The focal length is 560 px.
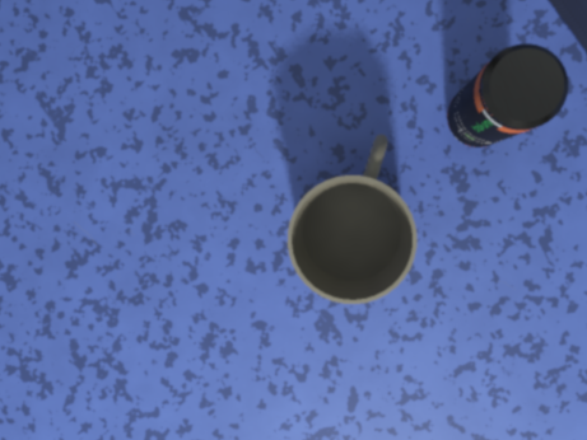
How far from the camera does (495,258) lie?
1.559 ft

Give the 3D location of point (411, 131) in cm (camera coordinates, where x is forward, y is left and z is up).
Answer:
(47.8, -10.2, 7.6)

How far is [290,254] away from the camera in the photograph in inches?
15.56

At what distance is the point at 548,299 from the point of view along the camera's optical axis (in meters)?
0.472

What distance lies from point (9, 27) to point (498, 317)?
0.506m

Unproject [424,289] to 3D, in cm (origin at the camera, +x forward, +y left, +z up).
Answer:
(48.2, -11.4, -6.1)

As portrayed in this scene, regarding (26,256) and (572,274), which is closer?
(572,274)

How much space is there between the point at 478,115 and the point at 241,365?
29.5cm

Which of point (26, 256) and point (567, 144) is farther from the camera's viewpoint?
point (26, 256)

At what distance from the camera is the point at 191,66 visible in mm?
496

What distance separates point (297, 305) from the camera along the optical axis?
0.494 metres

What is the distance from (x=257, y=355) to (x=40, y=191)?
24.8 centimetres

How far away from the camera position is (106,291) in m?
0.512

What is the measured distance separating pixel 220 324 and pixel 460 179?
0.247 meters

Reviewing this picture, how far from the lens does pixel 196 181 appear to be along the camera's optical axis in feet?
1.638

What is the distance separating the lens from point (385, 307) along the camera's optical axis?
48.6cm
